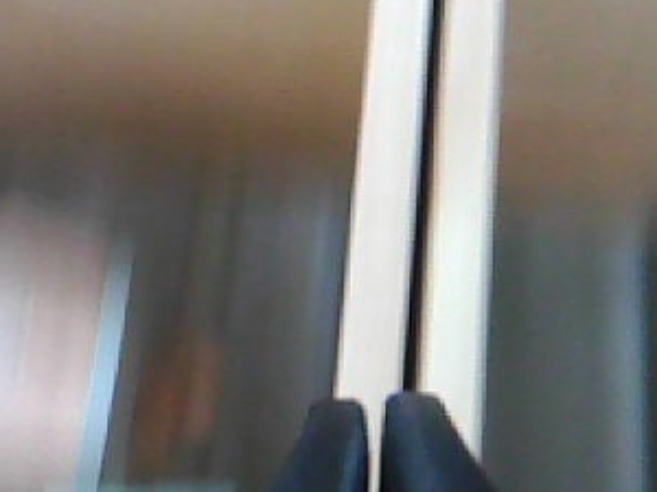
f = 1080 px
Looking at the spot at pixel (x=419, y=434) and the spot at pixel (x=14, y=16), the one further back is the spot at pixel (x=14, y=16).
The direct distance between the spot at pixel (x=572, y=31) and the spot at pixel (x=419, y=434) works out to 0.354 m.
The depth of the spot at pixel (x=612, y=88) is 0.472 m.
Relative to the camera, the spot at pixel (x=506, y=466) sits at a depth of 0.645 m.
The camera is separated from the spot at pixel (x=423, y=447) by 0.102 m.
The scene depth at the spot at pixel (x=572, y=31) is 0.430 m.
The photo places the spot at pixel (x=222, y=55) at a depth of 0.486 m.
